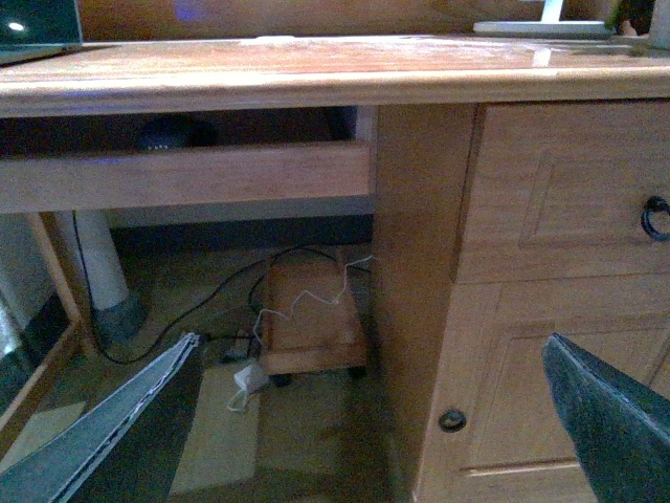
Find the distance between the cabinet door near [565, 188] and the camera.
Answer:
Roughly 0.405 m.
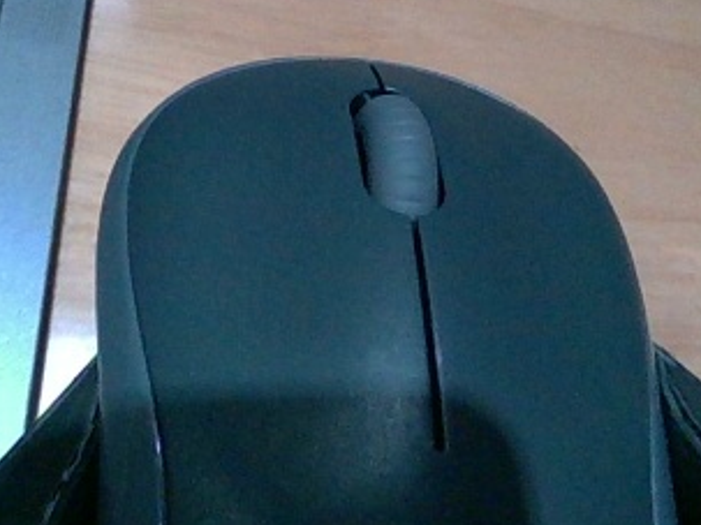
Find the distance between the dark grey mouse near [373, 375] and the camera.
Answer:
Roughly 0.083 m.
